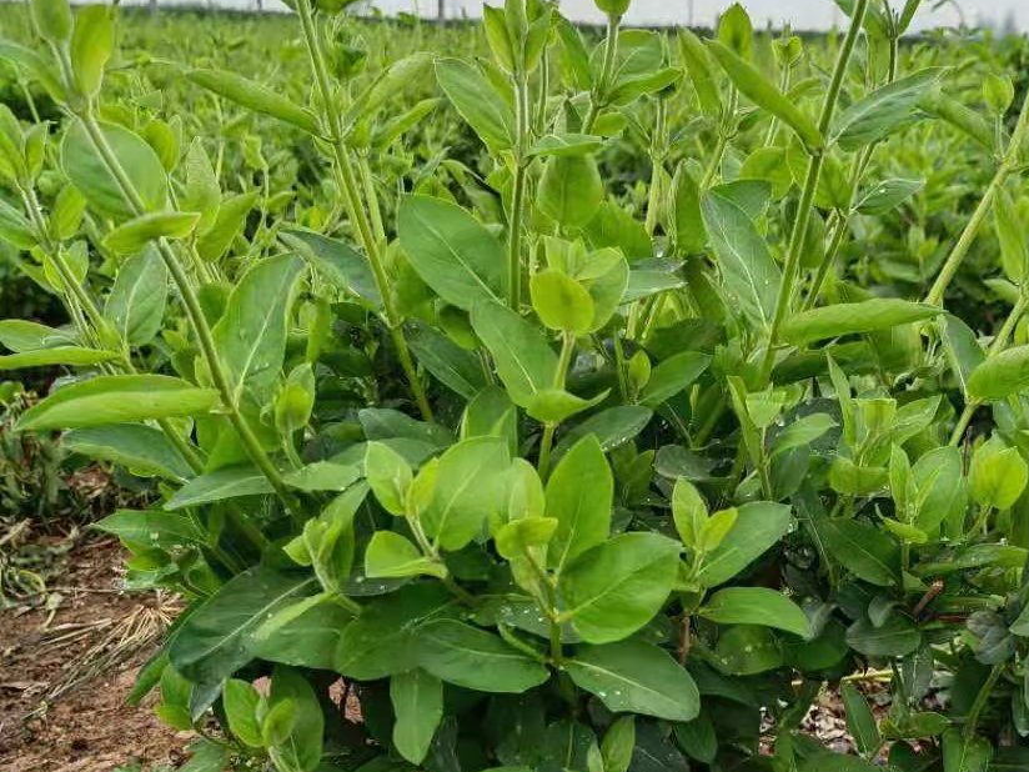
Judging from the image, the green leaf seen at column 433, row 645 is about 9.3 cm long.
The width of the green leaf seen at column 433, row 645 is 3.7 cm.
